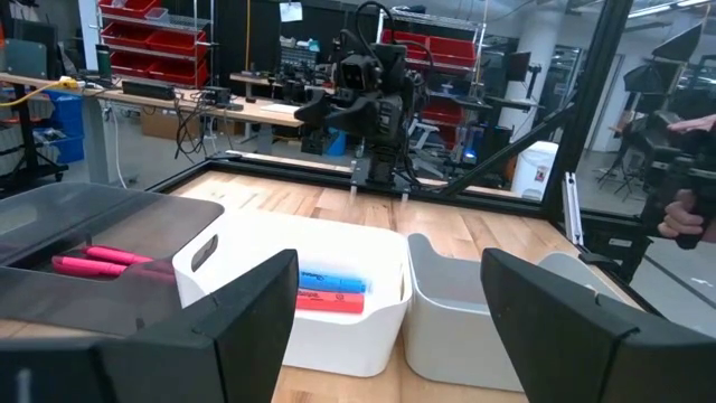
**Going 0.09 meters along the direction the fingers point: short of the pink marker near <75, 266> still?
[A] Yes
[B] No**
A

**What's the left-right separation from the fingertips to the pink marker near <75, 266>?
[A] right by 0.310 meters
[B] left by 0.310 meters**
B

**Along the approach axis only, how far from the fingertips to the red marker near <344, 302>?
[A] 0.438 meters
[B] 0.216 meters**
B

**If I want the fingers aimed exactly at the blue marker near <317, 281>, how do I shift them without going forward?
[A] right by 0.060 meters / down by 0.161 meters
[B] left by 0.060 meters / up by 0.161 meters
[C] left by 0.060 meters / down by 0.161 meters
[D] right by 0.060 meters / up by 0.161 meters**
C

**What's the distance from my viewpoint to the blue marker near <317, 281>?
[A] 0.402 meters
[B] 3.463 meters
[C] 1.689 meters
[D] 0.823 meters**
A

